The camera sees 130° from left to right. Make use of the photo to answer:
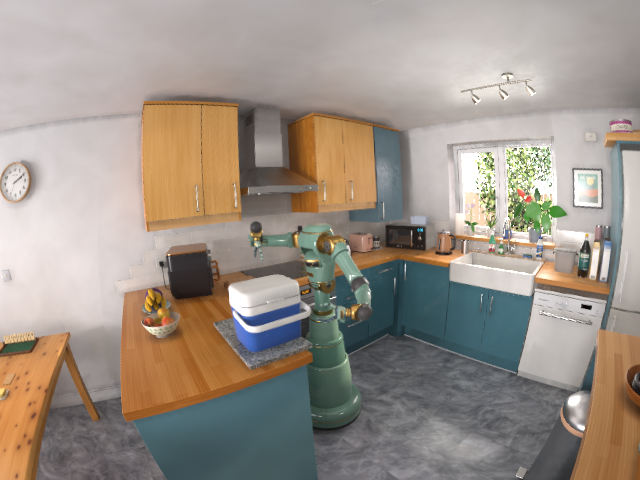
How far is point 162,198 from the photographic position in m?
1.58

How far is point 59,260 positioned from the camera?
146.2cm

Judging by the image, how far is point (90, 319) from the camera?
1.63 metres

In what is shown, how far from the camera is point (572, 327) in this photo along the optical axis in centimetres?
139.9

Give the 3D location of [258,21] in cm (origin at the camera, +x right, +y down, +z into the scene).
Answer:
(-25.8, -91.6, 91.7)

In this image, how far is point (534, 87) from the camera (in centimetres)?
137.8

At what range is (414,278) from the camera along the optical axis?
264.7 centimetres

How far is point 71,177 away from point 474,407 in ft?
11.23

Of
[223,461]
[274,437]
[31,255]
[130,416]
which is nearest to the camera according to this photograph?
[130,416]

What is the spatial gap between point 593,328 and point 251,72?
2.85 meters

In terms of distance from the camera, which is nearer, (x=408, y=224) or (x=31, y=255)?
(x=31, y=255)

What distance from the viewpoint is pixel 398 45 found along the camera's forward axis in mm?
1158

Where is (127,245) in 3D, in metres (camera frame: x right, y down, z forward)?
(-1.466, 0.042, 1.805)

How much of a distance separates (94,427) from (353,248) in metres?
2.98

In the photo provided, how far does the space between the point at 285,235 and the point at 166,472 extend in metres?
1.43

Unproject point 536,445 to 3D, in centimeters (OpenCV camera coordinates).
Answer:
(137.9, 130.9, 107.2)

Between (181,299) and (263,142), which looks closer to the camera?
(181,299)

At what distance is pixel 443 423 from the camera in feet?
5.02

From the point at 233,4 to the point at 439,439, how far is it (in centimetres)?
251.8

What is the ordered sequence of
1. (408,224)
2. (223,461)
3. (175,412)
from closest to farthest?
(175,412)
(223,461)
(408,224)

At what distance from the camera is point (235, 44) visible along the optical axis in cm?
108.3

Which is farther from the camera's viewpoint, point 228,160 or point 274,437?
point 228,160

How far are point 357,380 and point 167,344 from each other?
164.3 centimetres
